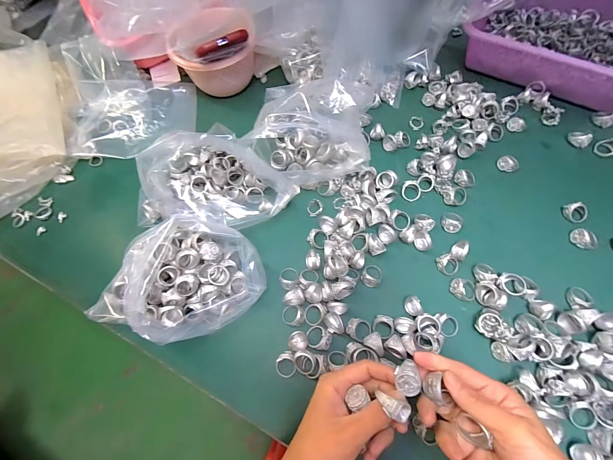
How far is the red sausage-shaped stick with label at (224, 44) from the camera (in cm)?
42.9
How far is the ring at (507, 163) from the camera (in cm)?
44.3
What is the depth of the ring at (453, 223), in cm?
41.1
